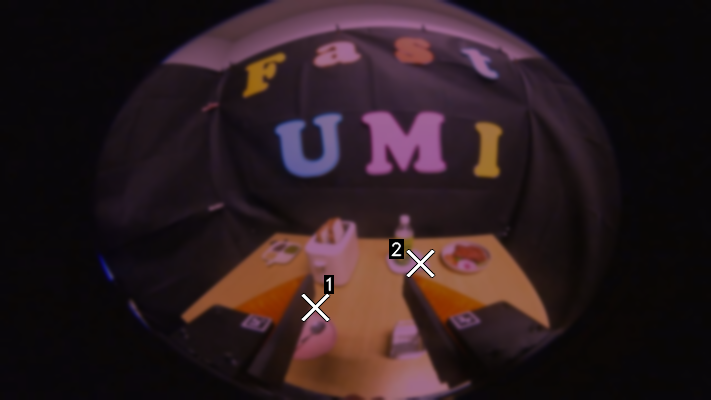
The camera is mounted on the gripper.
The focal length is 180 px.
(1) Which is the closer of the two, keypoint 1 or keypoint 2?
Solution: keypoint 1
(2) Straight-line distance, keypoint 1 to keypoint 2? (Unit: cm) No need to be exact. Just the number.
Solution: 39
